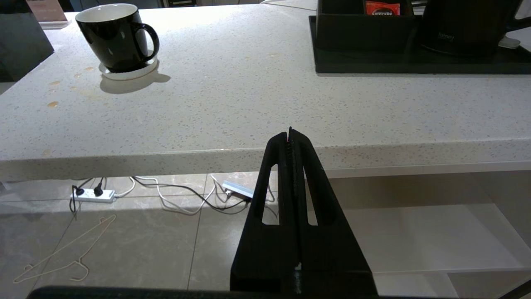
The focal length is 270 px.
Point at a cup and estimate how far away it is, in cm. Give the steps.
Pixel: (114, 37)
Edges: (93, 53), (149, 25)
Apparent size = √((149 - 93)² + (53 - 25)²) = 63 px
Physical size ≈ 10.0 cm
Distance from the camera = focal length × physical size / apparent size = 270 × 10.0 / 63 = 42.9 cm
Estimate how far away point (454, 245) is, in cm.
63.7
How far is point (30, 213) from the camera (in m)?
1.282
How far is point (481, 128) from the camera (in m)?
0.319
